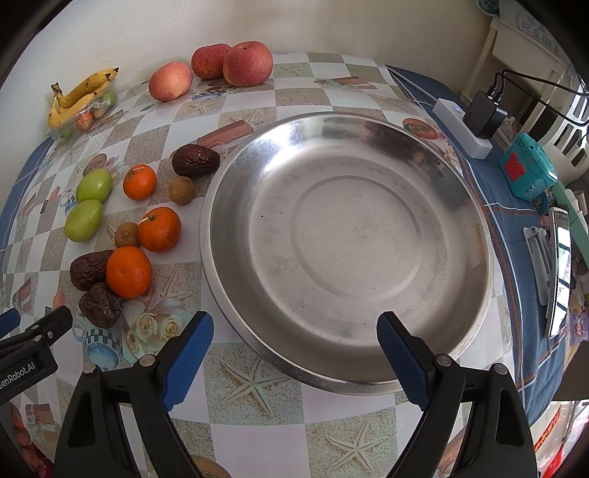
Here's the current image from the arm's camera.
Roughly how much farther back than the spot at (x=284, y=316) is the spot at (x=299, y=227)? 1.1 inches
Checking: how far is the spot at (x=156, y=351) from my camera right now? 5.1 inches
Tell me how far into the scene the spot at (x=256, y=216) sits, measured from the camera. 6.8 inches
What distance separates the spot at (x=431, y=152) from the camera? 6.8 inches
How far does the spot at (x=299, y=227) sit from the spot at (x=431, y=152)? 5.9 inches
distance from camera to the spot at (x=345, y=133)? 7.5 inches
